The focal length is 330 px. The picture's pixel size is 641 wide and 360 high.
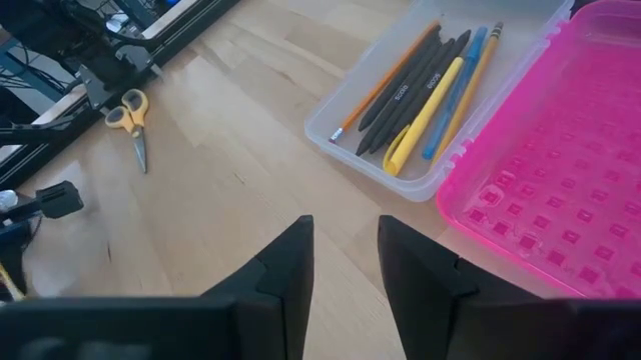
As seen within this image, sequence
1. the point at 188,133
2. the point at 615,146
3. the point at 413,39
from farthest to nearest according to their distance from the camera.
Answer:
the point at 188,133 → the point at 413,39 → the point at 615,146

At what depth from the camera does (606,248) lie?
0.614 feet

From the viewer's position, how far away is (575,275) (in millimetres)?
186

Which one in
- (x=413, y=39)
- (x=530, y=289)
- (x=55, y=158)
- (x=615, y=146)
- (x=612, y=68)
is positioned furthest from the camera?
(x=55, y=158)

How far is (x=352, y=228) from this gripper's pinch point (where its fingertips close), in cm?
15.5

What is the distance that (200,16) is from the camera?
0.548 m

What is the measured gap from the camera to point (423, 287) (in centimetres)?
7.2

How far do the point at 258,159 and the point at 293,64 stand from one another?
14.4cm

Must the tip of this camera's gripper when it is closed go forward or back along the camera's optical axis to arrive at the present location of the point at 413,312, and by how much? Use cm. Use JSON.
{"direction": "back", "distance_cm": 3.1}

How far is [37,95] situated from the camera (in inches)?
57.88

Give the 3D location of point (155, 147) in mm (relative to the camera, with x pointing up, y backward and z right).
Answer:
(43, -429, -219)

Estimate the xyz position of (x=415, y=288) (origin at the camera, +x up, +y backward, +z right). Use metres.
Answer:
(-0.026, -0.076, 0.022)

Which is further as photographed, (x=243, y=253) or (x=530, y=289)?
(x=243, y=253)

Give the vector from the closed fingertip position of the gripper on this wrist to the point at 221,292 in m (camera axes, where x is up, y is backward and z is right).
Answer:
(-0.002, 0.050, -0.029)

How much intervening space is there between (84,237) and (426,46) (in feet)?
1.461

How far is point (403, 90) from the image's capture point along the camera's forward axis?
0.306 meters

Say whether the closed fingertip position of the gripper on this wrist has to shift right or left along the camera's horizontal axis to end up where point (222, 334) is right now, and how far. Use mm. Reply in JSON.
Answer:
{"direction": "left", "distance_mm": 21}

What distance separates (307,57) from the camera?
0.405m

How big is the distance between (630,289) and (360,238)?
160 mm

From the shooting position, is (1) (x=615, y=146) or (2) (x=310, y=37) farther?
(2) (x=310, y=37)

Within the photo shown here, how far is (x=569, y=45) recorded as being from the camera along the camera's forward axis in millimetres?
261

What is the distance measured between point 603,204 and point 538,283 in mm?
65

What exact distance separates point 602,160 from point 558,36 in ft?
0.350

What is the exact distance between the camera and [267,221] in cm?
29.8

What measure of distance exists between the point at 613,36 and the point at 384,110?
18.8 cm

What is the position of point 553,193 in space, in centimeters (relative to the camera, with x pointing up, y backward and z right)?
(-0.9, -21.4, 15.6)
